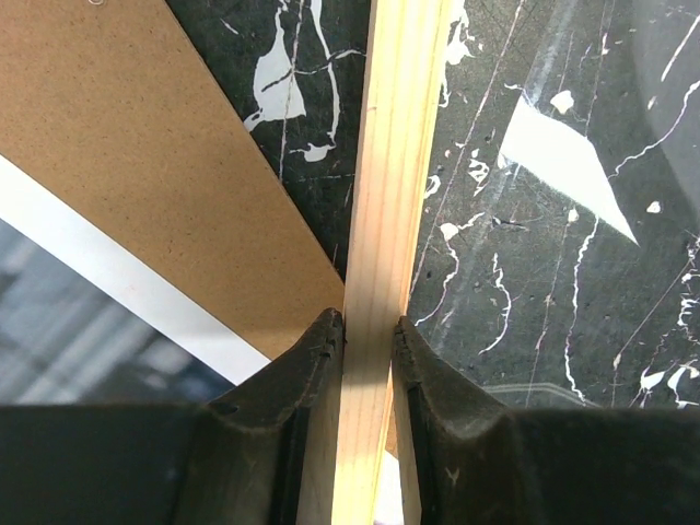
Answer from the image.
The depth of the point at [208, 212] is 14.0 cm.
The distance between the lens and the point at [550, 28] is 12.3 cm.
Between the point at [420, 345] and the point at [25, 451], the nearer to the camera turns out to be the point at [25, 451].
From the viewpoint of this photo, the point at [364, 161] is 11.9 cm away.
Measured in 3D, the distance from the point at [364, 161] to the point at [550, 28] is 6.2 cm.
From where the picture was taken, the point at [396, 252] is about 13.0 cm away.
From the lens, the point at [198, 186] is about 13.6 cm away.
